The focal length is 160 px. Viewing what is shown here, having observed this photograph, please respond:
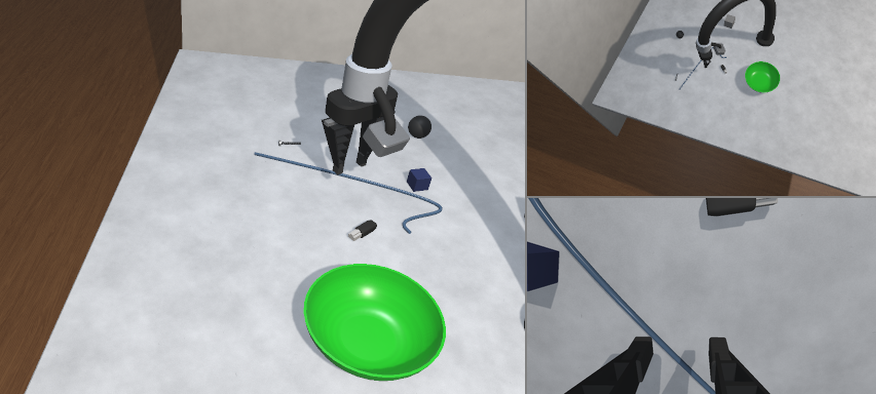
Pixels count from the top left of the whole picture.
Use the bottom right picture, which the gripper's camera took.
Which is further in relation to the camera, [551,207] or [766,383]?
[766,383]

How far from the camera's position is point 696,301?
0.137 m

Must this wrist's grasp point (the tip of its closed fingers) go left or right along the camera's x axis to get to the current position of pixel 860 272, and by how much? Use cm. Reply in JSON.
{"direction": "right", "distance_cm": 14.1}

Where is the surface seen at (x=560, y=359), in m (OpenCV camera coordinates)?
(-0.134, 0.061, 0.154)

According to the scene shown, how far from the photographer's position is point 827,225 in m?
0.120

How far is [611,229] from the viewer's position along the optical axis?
11.8 cm

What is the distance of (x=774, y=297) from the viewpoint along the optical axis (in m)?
0.137

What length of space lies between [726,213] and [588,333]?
0.152m

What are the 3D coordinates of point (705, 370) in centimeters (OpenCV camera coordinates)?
(0.4, 7.4, 16.1)

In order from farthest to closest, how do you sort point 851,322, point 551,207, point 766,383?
point 766,383, point 851,322, point 551,207

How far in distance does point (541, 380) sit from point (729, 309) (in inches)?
7.83

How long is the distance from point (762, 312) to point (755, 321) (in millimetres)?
10

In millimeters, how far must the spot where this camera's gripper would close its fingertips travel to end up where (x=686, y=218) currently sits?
88

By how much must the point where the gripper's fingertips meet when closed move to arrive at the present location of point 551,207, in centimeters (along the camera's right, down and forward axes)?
(-9.2, -9.3, 1.4)

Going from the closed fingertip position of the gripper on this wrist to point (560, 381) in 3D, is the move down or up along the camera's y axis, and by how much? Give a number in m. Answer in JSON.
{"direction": "down", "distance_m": 0.055}

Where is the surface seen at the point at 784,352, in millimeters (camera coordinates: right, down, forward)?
(79, 53, 155)

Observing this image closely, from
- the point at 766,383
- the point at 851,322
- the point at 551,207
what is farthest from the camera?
the point at 766,383

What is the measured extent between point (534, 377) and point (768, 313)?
0.234 m

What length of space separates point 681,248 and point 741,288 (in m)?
0.058

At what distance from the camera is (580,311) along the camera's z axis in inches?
5.46

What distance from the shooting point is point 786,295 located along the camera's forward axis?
13.7 centimetres

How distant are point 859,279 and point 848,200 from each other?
0.063 meters

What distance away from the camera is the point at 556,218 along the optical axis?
11.6 cm

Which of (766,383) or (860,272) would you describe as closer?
(860,272)

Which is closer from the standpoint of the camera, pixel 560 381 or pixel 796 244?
pixel 796 244

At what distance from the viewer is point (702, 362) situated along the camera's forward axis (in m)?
0.158

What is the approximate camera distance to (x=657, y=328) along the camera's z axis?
14.5 cm
